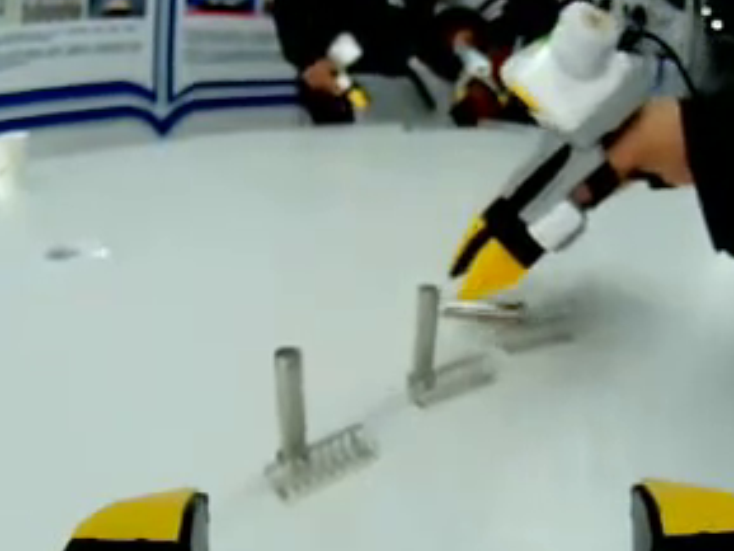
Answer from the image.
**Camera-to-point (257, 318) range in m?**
0.36 metres.

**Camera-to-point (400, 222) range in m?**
0.59 metres.

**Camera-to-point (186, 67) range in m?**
2.13 metres.

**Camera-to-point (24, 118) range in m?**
1.70 metres.

